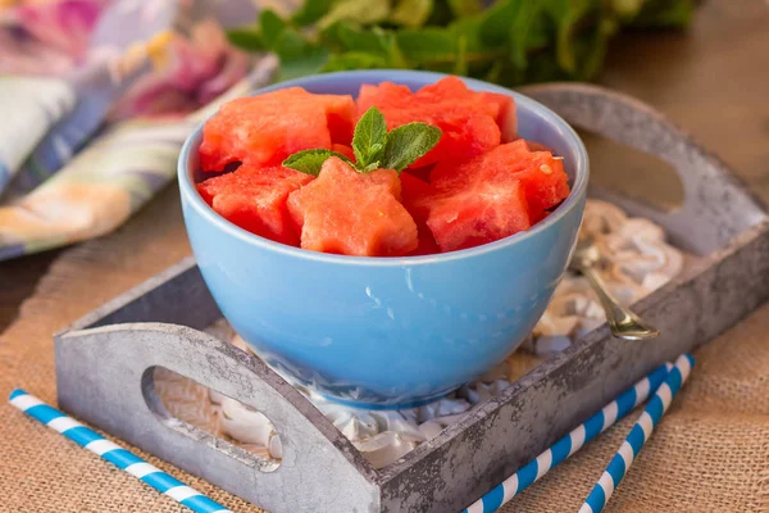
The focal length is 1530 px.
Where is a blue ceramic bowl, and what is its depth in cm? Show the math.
Position in the image: (386, 298)
Edges: (221, 305), (567, 259)
Apparent span = √((567 − 221)² + (305 − 259)²) = 349 px
Physical span ≈ 11.7 cm
Distance from the camera = focal length × physical span / apparent span = 1530 × 11.7 / 349 = 51.3 cm
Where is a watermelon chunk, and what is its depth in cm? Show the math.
Position in the image: (274, 127)
Edges: (200, 145), (354, 110)
Apparent span = √((354 − 200)² + (145 − 110)²) = 158 px
Physical span ≈ 5.5 cm
Distance from the camera = focal length × physical span / apparent span = 1530 × 5.5 / 158 = 53.3 cm
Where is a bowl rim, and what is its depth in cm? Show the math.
Position in the image: (396, 262)
Edges: (181, 189), (588, 162)
Apparent span = √((588 − 181)² + (189 − 162)²) = 408 px
Physical span ≈ 14.0 cm
Distance from the camera = focal length × physical span / apparent span = 1530 × 14.0 / 408 = 52.5 cm
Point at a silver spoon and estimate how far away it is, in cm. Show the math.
Position in the image: (609, 303)
Edges: (577, 243), (638, 339)
Apparent span = √((638 − 577)² + (339 − 243)²) = 114 px
Physical span ≈ 4.3 cm
Distance from the camera = focal length × physical span / apparent span = 1530 × 4.3 / 114 = 57.7 cm
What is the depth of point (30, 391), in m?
0.59
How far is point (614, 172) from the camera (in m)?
0.76
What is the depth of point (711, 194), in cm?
65.5
